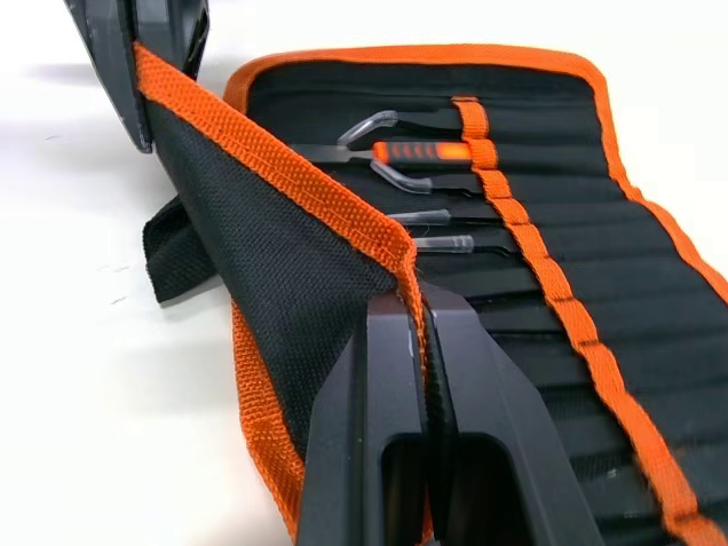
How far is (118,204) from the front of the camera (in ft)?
0.503

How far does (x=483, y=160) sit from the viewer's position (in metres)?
0.178

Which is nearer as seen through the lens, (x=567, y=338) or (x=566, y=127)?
(x=567, y=338)

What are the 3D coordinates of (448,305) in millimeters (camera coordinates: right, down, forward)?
(15, 6, 82)

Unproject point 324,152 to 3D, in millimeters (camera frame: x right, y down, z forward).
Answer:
(-15, -45, 167)

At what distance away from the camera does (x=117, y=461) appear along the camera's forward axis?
10.7 cm

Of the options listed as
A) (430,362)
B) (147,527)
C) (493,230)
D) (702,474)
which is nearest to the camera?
(430,362)

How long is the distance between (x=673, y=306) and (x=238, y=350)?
5.96 inches

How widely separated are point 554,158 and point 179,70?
14.8 centimetres

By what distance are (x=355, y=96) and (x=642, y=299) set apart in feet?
0.439

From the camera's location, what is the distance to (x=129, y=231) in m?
0.148

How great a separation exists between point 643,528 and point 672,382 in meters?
0.048

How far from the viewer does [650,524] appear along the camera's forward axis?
0.387 feet

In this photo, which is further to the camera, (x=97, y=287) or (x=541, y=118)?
(x=541, y=118)

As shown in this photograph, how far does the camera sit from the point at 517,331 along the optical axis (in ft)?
0.466

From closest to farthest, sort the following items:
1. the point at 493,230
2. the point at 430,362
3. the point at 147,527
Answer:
the point at 430,362 < the point at 147,527 < the point at 493,230

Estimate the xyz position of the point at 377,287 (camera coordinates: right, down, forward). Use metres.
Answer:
(0.003, 0.004, 0.110)

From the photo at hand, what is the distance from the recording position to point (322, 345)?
109mm

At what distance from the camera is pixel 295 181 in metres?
0.116

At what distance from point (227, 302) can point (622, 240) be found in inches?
5.90

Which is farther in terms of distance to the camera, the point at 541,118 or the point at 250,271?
the point at 541,118

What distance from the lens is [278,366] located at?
4.36 inches

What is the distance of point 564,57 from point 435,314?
19.2 cm
